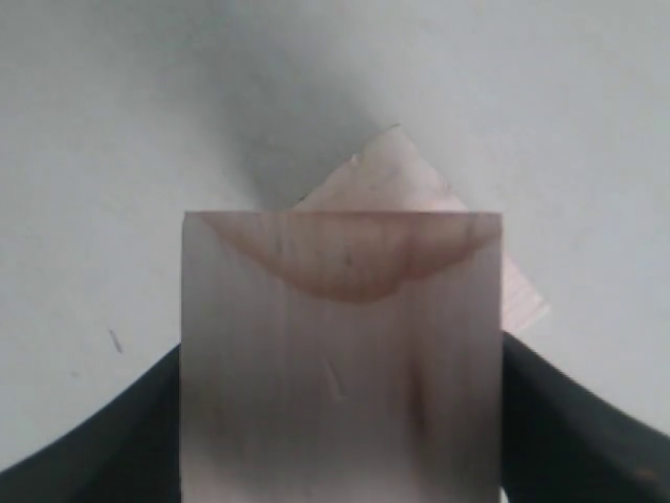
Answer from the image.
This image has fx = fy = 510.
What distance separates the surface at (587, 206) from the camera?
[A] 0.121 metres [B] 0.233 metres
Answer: [B]
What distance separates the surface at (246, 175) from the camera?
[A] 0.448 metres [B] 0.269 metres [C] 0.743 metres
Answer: [B]
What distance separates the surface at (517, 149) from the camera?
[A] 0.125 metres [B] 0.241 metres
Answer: [B]
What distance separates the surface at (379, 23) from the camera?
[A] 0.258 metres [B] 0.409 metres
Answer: [A]
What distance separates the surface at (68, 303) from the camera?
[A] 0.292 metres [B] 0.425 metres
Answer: [A]
